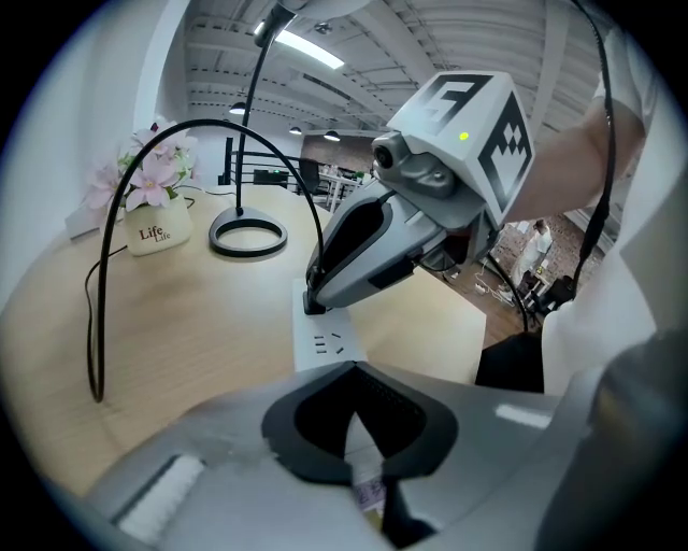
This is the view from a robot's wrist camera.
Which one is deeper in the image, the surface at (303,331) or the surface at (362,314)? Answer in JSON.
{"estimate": "surface at (362,314)"}
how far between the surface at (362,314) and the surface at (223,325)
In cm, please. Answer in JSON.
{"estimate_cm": 16.3}
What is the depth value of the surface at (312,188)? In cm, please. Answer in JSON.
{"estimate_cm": 249.8}
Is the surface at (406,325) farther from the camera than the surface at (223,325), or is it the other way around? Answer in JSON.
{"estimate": "surface at (406,325)"}
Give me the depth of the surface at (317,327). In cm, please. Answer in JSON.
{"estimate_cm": 13.2}
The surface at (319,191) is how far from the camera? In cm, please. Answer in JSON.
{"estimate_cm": 278.8}
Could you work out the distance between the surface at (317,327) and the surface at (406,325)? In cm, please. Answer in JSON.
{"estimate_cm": 13.7}
